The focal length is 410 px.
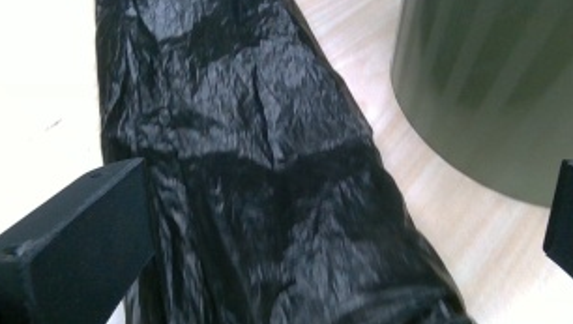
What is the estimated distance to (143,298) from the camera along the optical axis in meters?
0.16

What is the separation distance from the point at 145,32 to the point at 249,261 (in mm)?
152

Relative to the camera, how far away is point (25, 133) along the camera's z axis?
212 mm

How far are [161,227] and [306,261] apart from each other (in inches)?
2.49

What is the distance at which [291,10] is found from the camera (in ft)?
0.83

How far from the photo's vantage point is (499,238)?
0.593 feet

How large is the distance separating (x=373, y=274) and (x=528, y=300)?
6.9cm

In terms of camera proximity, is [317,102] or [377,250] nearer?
[377,250]

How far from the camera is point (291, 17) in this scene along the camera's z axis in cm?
24.7

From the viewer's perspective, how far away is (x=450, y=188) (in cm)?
19.6

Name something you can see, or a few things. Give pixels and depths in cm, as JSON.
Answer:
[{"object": "crinkled black bag", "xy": [263, 180], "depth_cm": 18.9}, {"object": "green bin", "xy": [562, 51], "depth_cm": 11.9}]

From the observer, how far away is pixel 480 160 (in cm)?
18.3

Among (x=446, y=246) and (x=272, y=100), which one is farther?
(x=272, y=100)

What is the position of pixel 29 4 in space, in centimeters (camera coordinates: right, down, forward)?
(-16.8, -10.3, 27.1)

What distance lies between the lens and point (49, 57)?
24.4cm

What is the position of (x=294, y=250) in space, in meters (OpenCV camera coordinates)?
(0.004, 0.036, 0.170)

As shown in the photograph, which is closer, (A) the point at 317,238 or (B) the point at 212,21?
(A) the point at 317,238

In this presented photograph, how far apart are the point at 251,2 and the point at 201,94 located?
0.08 meters
